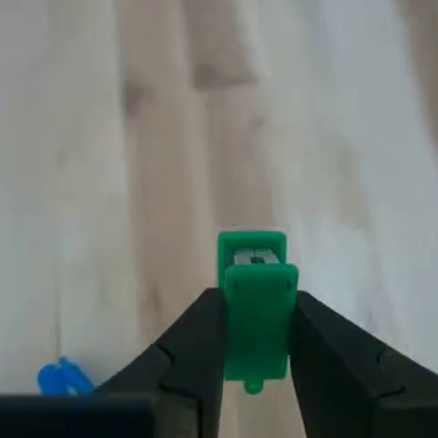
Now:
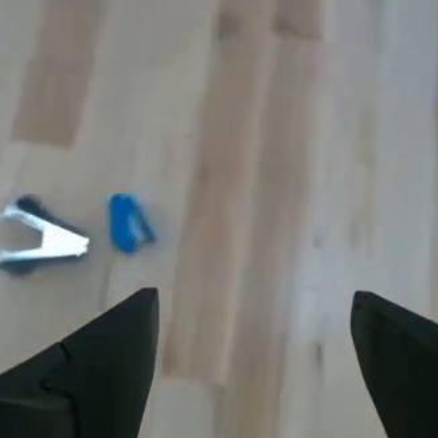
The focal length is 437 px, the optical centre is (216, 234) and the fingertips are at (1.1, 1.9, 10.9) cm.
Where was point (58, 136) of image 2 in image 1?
out of view
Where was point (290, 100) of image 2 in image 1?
[239, 167]
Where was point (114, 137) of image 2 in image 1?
[30, 281]
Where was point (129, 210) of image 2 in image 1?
[67, 381]
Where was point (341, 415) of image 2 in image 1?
out of view
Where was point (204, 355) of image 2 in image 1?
out of view
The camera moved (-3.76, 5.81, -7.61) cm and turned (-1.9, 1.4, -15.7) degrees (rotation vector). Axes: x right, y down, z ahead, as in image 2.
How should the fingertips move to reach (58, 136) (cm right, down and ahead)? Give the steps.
Match in image 1: out of view, so can't triangulate
Estimated depth ≈ 31.5 cm
Right of the camera = (x - centre x) * depth / focal length = (58 - 216) * 31.5 / 437 = -11.4 cm
Down from the camera = (y - centre y) * depth / focal length = (136 - 234) * 31.5 / 437 = -7.1 cm
From the fingertips = (right, down, depth) - fingertips = (-11.4, -7.1, 31.5) - (1.1, 1.9, 10.9) = (-12.5, -9.0, 20.6) cm
Between the fingers? no
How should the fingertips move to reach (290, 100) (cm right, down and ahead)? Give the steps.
Match in image 1: (239, 167)
Lens distortion: small
With the camera's turn undone = (239, 167) rotated by (1.9, -1.4, 15.7) degrees = (248, 160)
Disparity in y = 160 - 100 = 60 px
Pixels from centre = 160 - 234 = -74 px
Depth = (focal length * move down - pixels from centre * move ahead) / disparity = (437 * 5.81 - (-74) * (-7.61)) / 60 = (2538.97 - 563.14) / 60 = 1975.83 / 60 = 32.9 cm
Right of the camera = (x - centre x) * depth / focal length = (290 - 216) * 32.9 / 437 = 5.6 cm
Down from the camera = (y - centre y) * depth / focal length = (100 - 234) * 32.9 / 437 = -10.1 cm
From the fingertips = (right, down, depth) - fingertips = (5.6, -10.1, 32.9) - (1.1, 1.9, 10.9) = (4.5, -12.0, 22.0) cm
Between the fingers? no
